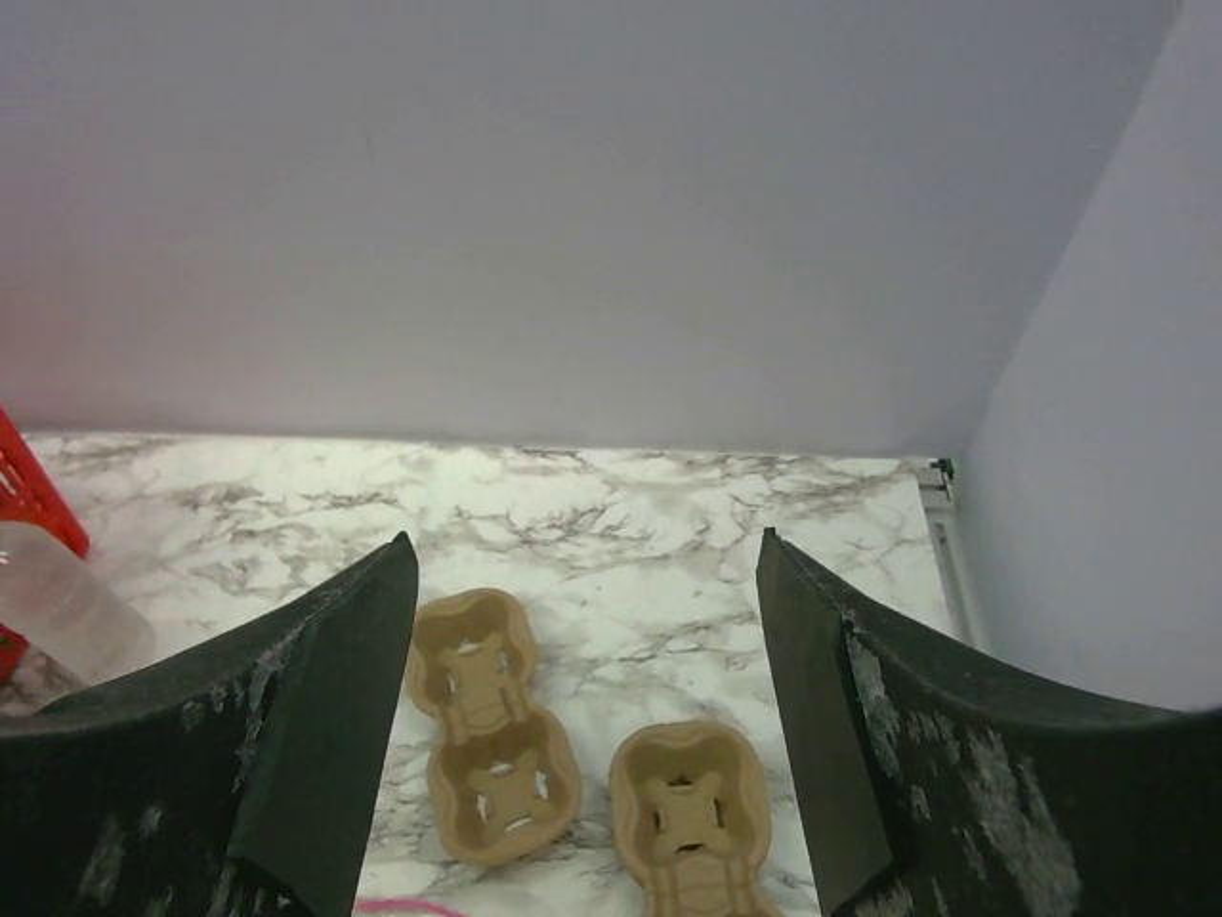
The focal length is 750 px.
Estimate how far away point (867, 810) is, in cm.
8.8
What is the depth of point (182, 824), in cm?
6.9
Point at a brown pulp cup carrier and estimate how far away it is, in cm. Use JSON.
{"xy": [503, 768], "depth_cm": 58.4}
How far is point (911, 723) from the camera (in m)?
0.075
